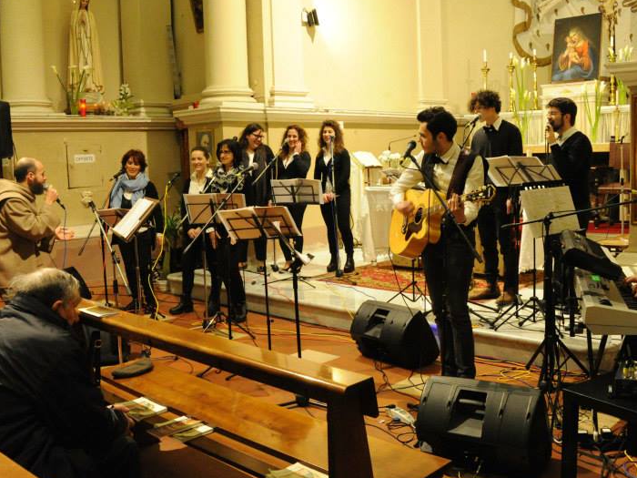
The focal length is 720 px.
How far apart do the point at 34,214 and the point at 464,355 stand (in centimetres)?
390

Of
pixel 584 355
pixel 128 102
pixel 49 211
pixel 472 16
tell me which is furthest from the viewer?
pixel 472 16

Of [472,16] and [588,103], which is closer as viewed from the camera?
[588,103]

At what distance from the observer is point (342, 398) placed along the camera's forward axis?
90.3 inches

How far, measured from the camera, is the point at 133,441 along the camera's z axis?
290 centimetres

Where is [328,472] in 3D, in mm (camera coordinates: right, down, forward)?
(35, 770, 2407)

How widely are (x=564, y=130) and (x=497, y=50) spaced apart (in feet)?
27.6

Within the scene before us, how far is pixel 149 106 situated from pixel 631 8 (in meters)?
8.34

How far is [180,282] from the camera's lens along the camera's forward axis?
856cm

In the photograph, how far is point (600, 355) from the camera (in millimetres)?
4095

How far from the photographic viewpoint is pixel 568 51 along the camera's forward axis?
12532 mm

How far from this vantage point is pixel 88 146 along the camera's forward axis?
1051 centimetres

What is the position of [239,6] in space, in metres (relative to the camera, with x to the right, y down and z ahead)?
(-1.08, -3.20, 9.93)

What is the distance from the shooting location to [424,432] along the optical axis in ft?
12.2

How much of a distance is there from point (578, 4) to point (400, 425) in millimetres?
11053

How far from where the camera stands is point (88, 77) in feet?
35.5

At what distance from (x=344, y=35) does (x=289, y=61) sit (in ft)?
4.80

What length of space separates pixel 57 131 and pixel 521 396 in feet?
27.6

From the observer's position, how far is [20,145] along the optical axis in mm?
9895

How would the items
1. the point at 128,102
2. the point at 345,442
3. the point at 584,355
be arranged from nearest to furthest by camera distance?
the point at 345,442 → the point at 584,355 → the point at 128,102

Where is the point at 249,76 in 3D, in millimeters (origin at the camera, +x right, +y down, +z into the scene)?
(-979, -2314, 10303)

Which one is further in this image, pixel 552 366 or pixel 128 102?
pixel 128 102

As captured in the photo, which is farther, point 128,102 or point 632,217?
point 128,102
